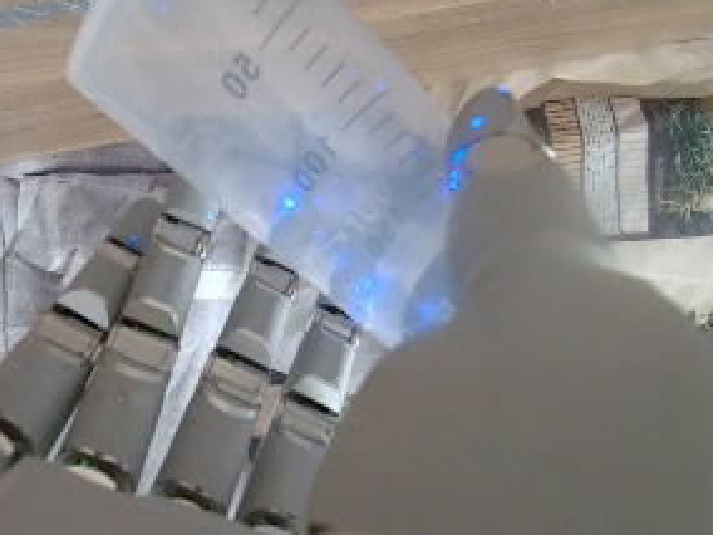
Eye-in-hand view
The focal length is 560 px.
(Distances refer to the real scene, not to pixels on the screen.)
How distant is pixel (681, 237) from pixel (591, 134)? 12.3 cm
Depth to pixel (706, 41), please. 64.0 cm
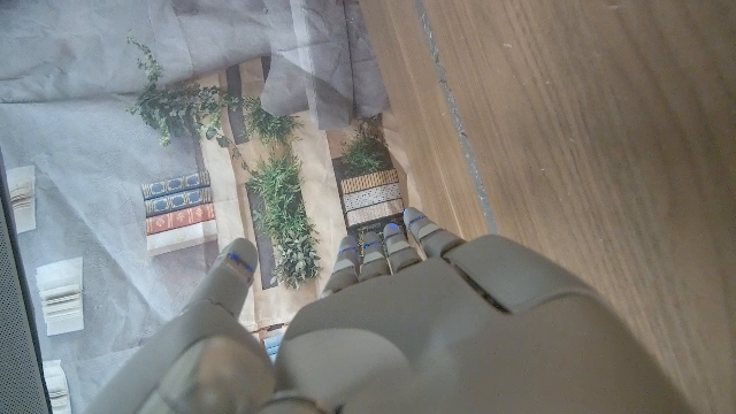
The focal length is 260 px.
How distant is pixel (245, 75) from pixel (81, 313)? 53.6 cm
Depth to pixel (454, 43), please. 23.6 cm
